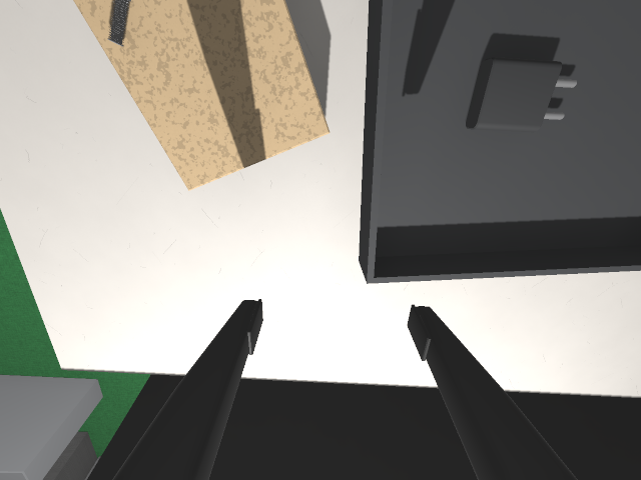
1. Quick one: the tray located at x=494, y=177 or the plug located at x=515, y=94, which is farther out from the camera?
tray
2. How far off is the spot at pixel x=2, y=110 from whoever took this picture in cm? Digits only.
17.3
3. Q: distance between the tray located at x=494, y=177 and the plug located at x=515, y=94 in cm? Digits only.
5.8
4. From the camera's point of view, is the spot at pixel x=396, y=226 more than 30 cm away?
No.
5. Along the viewing direction, how far away is the spot at pixel x=293, y=367 in cm? Digits only.
28.3
6. At what distance from the camera does the spot at pixel x=620, y=446 appear in cm? Digits only.
47.2
7. Given 13 cm, is the spot at pixel x=608, y=70 nearer the camera than that?
No.
